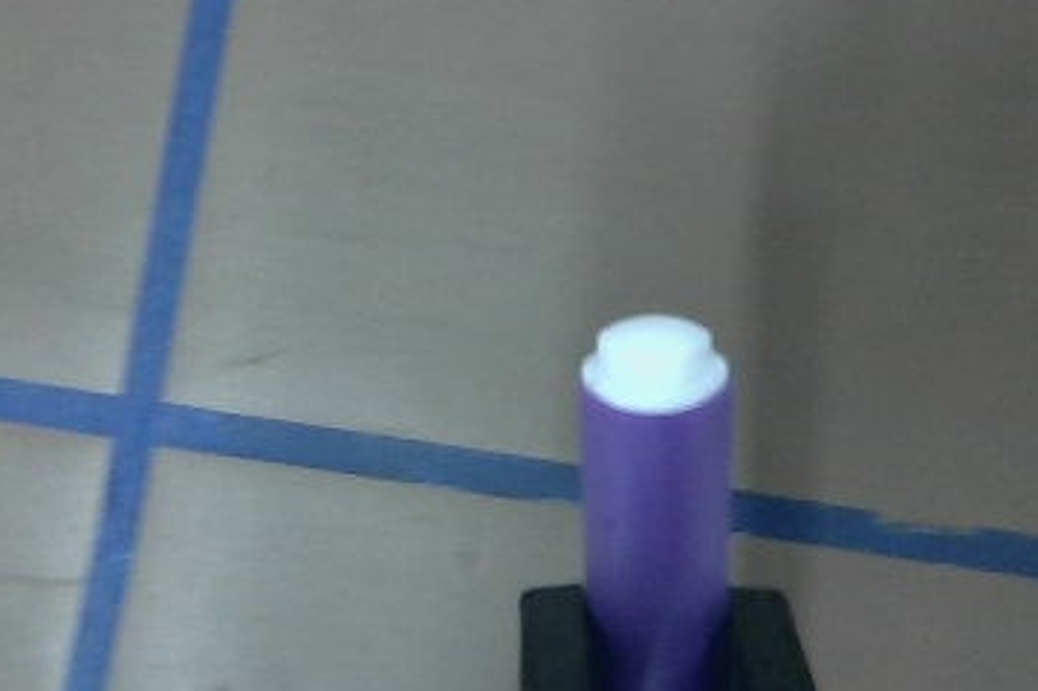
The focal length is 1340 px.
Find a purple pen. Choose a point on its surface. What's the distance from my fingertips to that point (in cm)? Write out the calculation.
Where the fingertips would meet: at (652, 674), depth ≈ 16.0 cm
Purple pen: at (652, 403), depth ≈ 13.4 cm
Forward = object depth - fingertip depth = 13.4 - 16.0 = -2.6 cm
Right of the fingertips ≈ -0.2 cm
Down from the fingertips ≈ -3.6 cm
Total distance = √(forward² + right² + down²) = √((-2.6)² + (-0.2)² + (-3.6)²) = 4.4 cm
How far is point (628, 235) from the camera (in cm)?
31.9
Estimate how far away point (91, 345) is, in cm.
31.7
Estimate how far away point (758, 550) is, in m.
0.32
